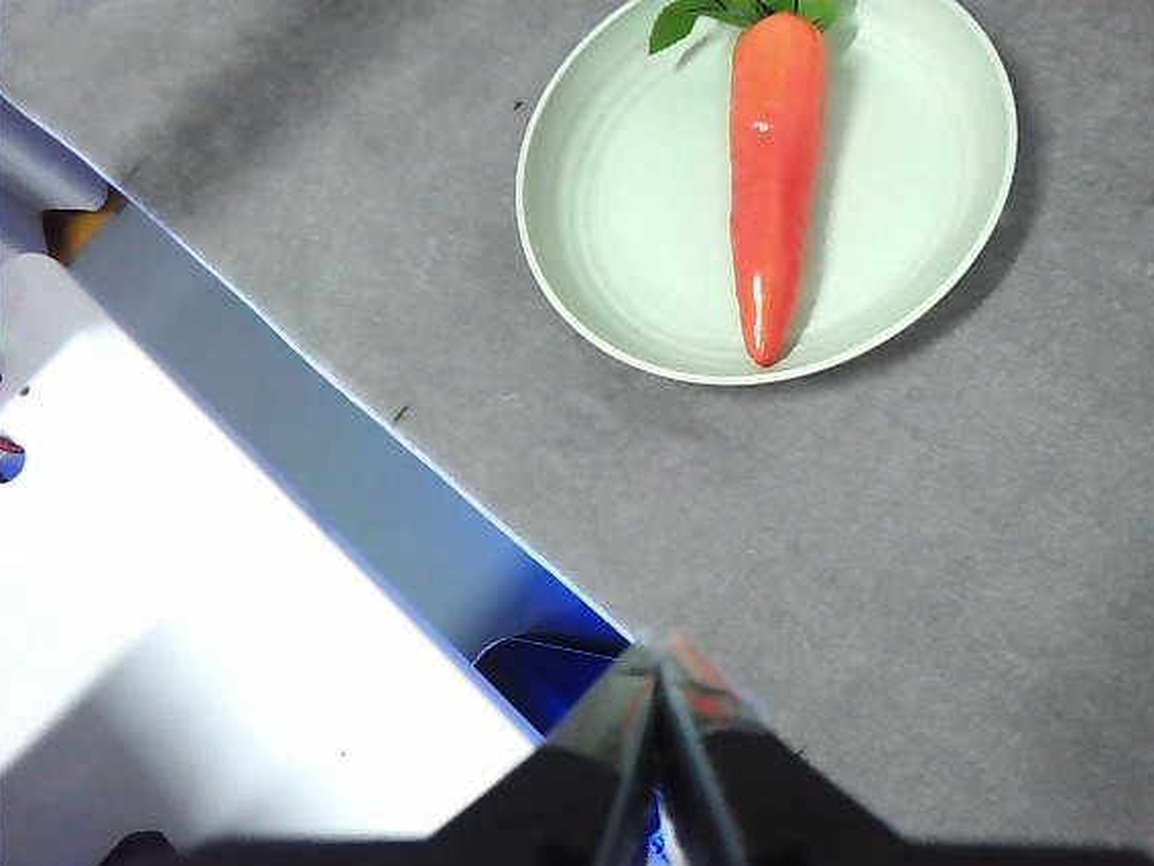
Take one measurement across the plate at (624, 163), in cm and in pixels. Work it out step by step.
Real span ≈ 19.5 cm
Opposite edges: (517, 192), (1006, 192)
Apparent span = 1006 − 517 = 489 px
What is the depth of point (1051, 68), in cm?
37.3
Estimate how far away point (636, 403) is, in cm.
37.3
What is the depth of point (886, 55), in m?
0.383
